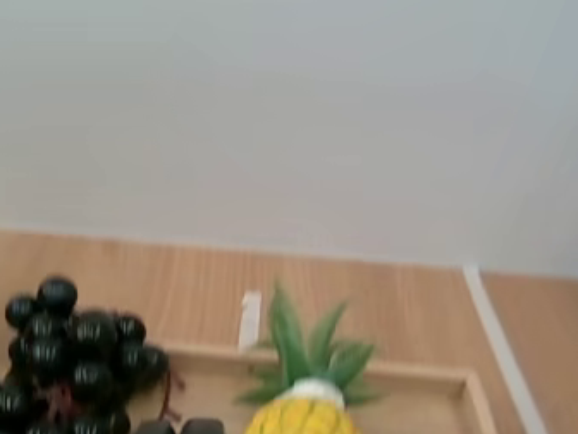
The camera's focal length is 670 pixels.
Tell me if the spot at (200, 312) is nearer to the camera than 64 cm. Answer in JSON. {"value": true}
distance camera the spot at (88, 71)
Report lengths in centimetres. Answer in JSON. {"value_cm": 44.9}
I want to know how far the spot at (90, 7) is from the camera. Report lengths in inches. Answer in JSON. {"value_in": 16.9}
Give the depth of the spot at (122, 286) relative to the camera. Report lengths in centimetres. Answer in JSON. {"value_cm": 45.5}
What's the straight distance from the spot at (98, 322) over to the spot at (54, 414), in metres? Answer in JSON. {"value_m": 0.047}
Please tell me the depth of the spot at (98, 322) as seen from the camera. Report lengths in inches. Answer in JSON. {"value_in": 12.3}
